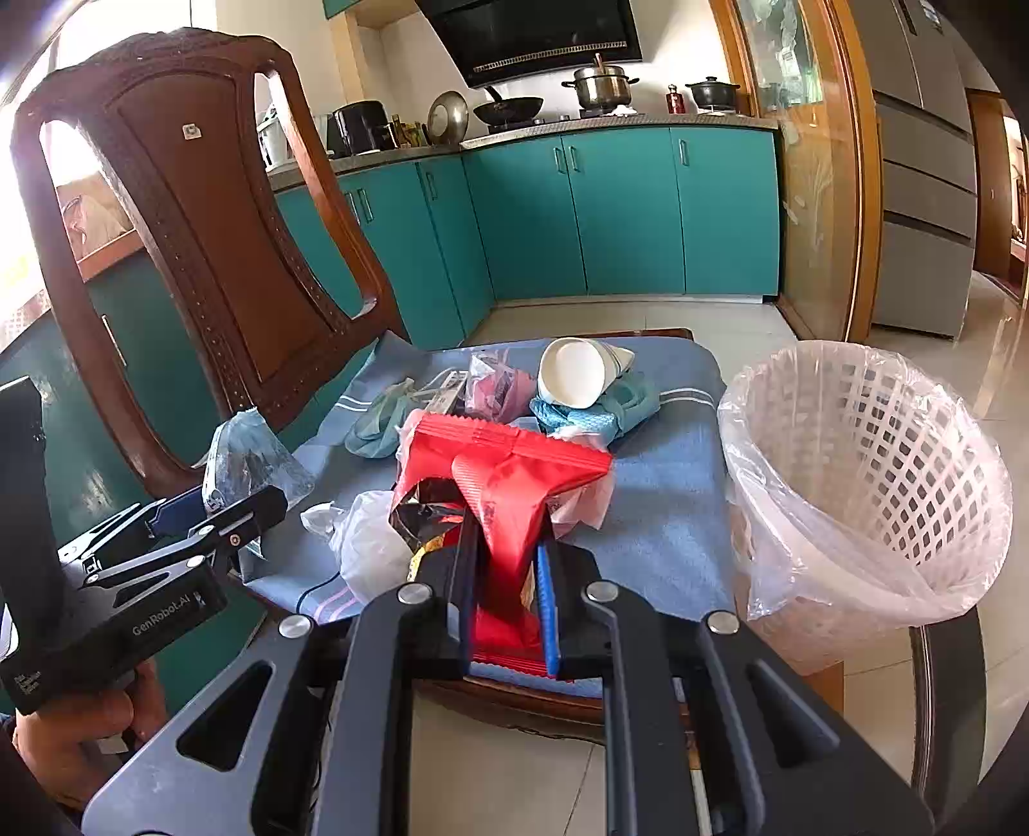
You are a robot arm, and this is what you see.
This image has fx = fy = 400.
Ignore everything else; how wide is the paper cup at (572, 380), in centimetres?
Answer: My estimate is 5.8 cm.
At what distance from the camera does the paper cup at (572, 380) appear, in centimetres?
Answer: It's roughly 29.2 cm from the lens.
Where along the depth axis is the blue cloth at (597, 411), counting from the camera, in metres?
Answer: About 0.296 m.
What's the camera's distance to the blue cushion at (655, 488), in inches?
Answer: About 10.6 in.
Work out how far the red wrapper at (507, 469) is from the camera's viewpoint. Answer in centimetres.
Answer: Depth: 11.5 cm.
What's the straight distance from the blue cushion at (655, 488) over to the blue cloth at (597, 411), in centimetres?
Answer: Around 7.2 cm, point to point.
